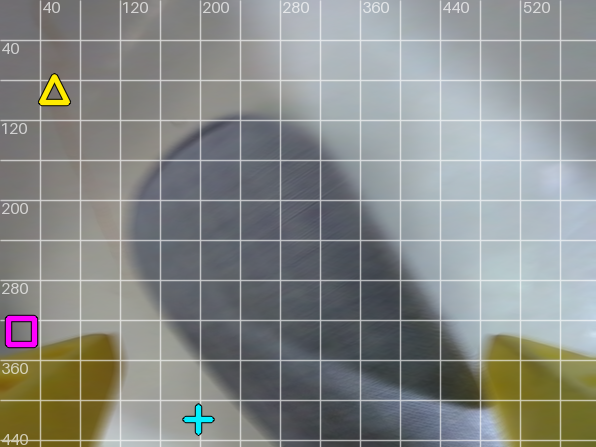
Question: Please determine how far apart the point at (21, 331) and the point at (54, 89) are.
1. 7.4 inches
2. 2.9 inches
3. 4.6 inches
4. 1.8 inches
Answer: 3

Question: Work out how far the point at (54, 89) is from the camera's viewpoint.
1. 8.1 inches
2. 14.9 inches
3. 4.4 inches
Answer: 3

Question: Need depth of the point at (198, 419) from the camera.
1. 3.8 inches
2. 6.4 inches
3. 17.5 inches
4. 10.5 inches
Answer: 2

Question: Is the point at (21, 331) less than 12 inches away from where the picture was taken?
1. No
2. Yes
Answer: 2

